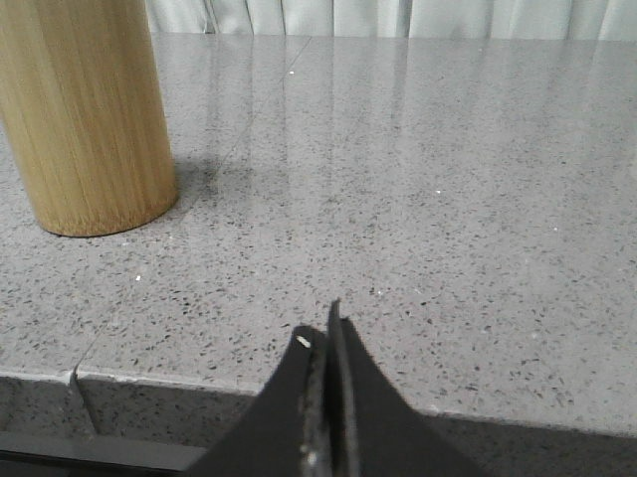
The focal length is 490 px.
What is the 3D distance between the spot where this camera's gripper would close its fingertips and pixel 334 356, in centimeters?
2.2

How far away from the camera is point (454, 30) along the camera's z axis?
2.261 feet

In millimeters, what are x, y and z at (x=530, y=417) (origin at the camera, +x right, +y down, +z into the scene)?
(73, 65, 168)

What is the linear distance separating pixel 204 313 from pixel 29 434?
0.084 m

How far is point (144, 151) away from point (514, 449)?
217mm

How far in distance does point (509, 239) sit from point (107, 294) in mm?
201

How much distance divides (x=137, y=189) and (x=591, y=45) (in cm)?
62.9

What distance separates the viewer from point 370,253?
250mm

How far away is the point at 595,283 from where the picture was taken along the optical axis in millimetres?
228

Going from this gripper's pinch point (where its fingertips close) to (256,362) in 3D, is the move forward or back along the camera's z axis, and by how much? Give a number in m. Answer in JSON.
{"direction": "forward", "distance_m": 0.073}

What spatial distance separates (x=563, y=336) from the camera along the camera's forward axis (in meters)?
0.200

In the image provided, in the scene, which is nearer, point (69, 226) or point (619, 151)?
point (69, 226)

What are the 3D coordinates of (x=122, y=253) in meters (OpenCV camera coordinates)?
(-0.099, 0.014, 0.252)

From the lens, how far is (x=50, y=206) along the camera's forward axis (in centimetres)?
25.9

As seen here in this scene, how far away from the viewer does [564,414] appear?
16.9 centimetres

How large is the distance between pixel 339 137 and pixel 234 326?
217 millimetres

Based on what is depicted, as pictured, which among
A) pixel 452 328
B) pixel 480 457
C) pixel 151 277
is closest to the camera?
pixel 480 457

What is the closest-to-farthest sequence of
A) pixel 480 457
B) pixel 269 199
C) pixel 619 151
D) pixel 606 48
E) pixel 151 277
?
pixel 480 457
pixel 151 277
pixel 269 199
pixel 619 151
pixel 606 48

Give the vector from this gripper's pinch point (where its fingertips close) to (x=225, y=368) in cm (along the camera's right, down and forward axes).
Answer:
(-3.7, 2.2, 7.1)

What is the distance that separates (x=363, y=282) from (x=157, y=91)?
0.495 feet

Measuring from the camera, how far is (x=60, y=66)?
22.1 centimetres

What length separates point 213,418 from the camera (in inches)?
7.35

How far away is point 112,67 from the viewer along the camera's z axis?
232 millimetres

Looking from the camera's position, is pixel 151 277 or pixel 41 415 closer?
pixel 41 415

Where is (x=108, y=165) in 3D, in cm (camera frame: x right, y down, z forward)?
(-10.5, -3.1, 25.0)

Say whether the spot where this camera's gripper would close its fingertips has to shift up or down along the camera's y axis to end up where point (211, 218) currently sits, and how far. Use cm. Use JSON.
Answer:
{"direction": "up", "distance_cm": 3.7}

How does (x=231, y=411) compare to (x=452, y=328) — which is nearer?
(x=231, y=411)
